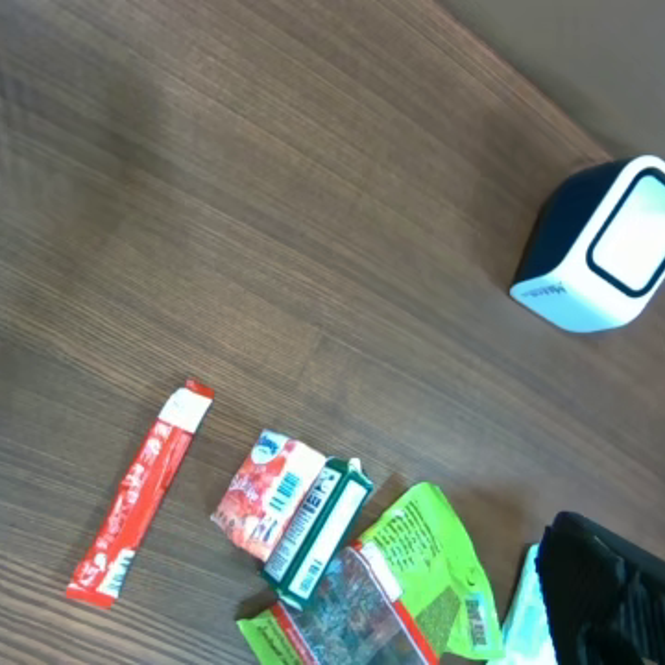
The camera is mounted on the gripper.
left or right for the long red packet at (98, 579)
Answer:
left
Looking at the wrist camera feed, what's the up/down separation between the long red packet at (98, 579) and the gripper's pointing line in centimetres? Round it. Digits only. Use signs: + is down.
Answer:
23
Is the tool tip left of the snack packet at (283, 464)?
Answer:
yes
